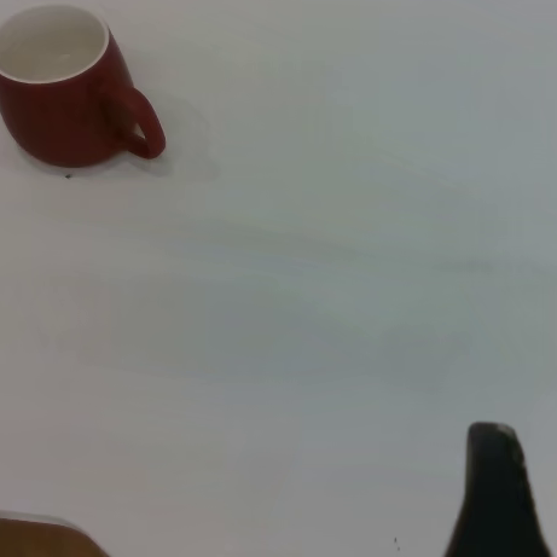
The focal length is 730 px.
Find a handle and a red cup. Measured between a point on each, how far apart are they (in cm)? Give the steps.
Handle: at (126, 98), depth ~ 50.8 cm
Red cup: at (71, 106), depth ~ 50.2 cm
Difference in the image plane ~ 3.5 cm
Depth difference = 50.8 - 50.2 = 0.6 cm
Distance = sqrt(difference in the image plane**2 + depth difference**2) = sqrt(3.5**2 + 0.6**2) = 3.6 cm
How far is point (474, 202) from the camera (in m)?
0.566
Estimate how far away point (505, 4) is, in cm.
67.8
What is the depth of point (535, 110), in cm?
61.6
